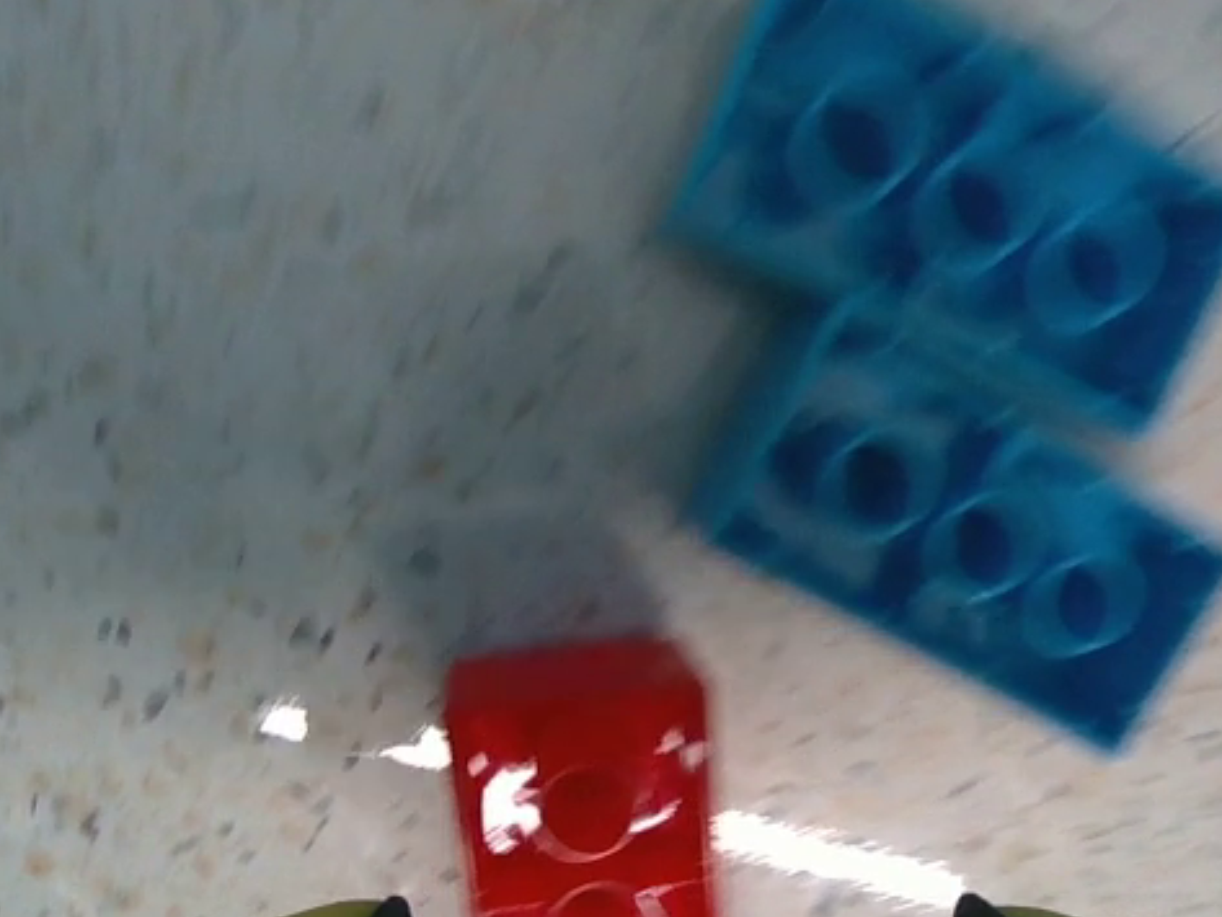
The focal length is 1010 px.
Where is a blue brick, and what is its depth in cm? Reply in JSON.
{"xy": [897, 158], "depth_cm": 10.9}
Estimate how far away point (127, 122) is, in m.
0.115
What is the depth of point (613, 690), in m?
0.118
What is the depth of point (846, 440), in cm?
11.6
